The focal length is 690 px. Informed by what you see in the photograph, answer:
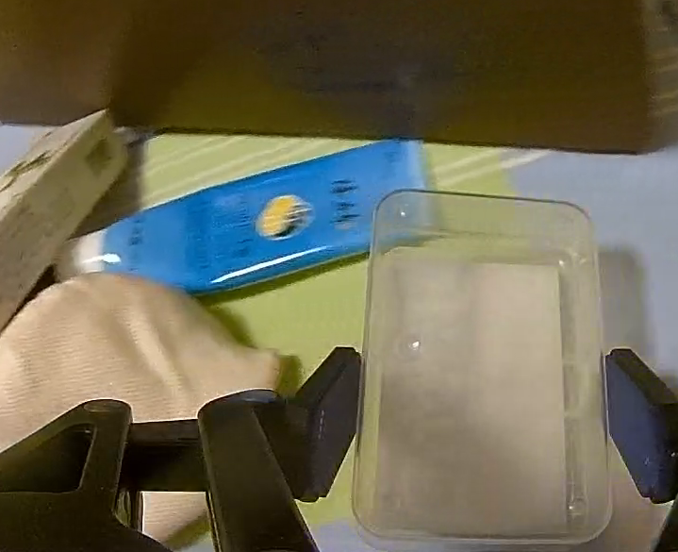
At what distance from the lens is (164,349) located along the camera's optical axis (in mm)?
207

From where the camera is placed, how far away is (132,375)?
202 millimetres

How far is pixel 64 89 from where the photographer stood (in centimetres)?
29.2

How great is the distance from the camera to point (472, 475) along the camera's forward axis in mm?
132

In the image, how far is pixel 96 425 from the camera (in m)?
0.088

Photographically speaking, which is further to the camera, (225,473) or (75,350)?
(75,350)

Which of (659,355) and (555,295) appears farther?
(659,355)

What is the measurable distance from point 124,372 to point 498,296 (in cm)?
11.6

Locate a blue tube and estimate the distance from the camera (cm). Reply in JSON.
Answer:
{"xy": [267, 230], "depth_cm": 24.2}

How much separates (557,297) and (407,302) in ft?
0.101

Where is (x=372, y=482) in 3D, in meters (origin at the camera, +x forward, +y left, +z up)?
(0.135, -0.005, -0.040)

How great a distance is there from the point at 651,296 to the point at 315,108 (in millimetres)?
128

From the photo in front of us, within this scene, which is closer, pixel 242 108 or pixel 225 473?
pixel 225 473

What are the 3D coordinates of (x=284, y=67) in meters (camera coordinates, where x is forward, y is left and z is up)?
(0.220, 0.019, 0.066)

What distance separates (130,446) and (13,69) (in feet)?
0.847

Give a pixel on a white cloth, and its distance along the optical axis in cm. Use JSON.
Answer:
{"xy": [107, 353], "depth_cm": 20.2}

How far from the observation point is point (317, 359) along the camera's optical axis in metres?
0.222

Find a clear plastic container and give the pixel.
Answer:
(485, 353)

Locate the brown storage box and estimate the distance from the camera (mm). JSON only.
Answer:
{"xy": [295, 13], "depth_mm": 191}

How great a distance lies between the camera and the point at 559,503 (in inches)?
5.07

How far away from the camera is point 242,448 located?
0.283 feet
